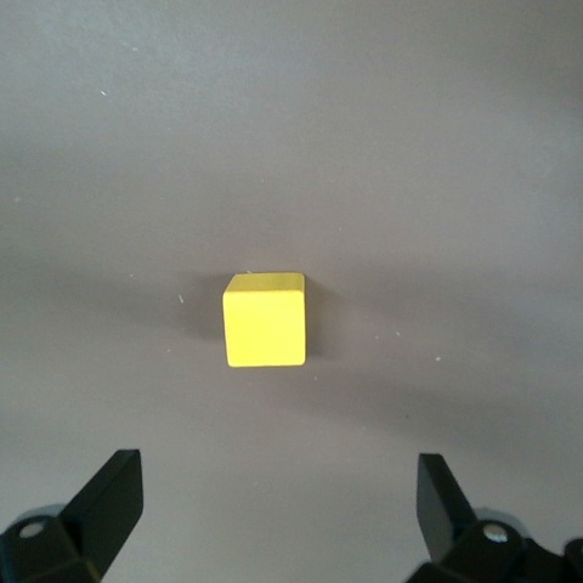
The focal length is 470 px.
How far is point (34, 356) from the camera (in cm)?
35.1
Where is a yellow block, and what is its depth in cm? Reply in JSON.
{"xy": [261, 303], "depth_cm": 28.7}
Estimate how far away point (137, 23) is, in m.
0.287
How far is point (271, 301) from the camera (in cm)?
28.7
